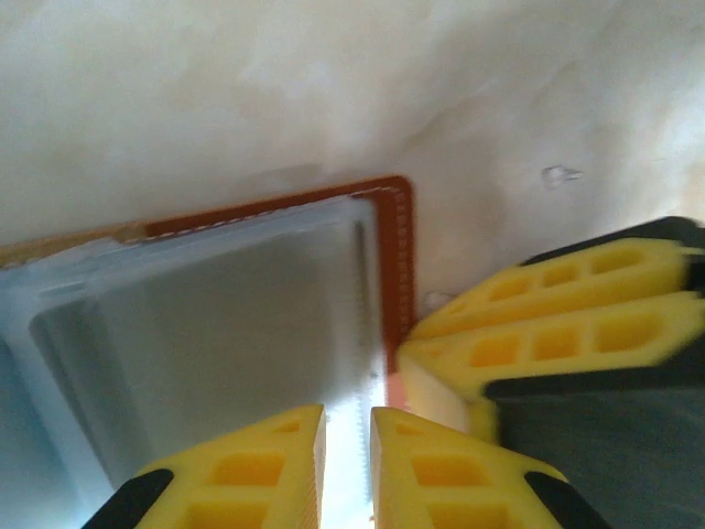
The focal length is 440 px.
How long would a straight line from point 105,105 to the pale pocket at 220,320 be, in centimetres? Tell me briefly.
Roughly 4.5 centimetres.
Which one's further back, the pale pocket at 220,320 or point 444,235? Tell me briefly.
Point 444,235 is more distant.
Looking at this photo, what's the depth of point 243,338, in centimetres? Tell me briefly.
I'd say 9.5 centimetres.
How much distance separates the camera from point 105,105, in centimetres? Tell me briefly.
That's 6.9 centimetres.
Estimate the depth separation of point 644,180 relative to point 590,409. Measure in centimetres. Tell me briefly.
Estimated 8.6 centimetres.
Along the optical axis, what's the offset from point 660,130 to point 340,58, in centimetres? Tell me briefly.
I'd say -5.9 centimetres.
